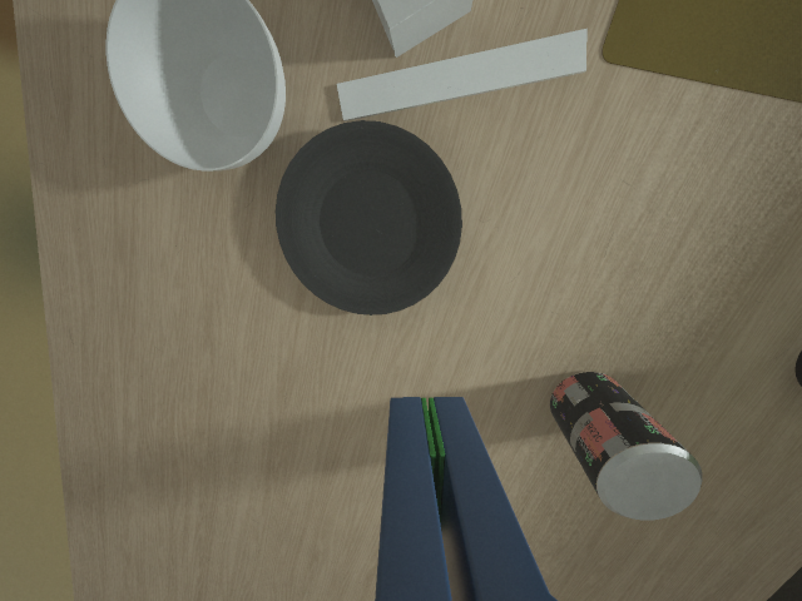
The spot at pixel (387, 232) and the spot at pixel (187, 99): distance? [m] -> Roughly 0.211 m
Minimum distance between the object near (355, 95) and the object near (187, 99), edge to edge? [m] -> Roughly 0.043 m
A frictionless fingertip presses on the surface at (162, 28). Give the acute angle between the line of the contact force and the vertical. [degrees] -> Roughly 59°
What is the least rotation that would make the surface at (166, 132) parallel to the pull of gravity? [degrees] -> Roughly 26°
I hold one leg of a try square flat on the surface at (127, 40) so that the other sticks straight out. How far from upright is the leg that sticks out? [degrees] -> Roughly 78°
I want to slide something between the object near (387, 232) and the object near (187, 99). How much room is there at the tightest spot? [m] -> Roughly 0.020 m
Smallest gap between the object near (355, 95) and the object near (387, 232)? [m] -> Roughly 0.014 m
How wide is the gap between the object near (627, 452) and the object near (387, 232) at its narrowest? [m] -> Roughly 0.170 m
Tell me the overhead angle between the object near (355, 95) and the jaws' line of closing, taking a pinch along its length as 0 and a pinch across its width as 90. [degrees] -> Roughly 9°
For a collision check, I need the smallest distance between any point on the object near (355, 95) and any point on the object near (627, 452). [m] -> Roughly 0.272 m
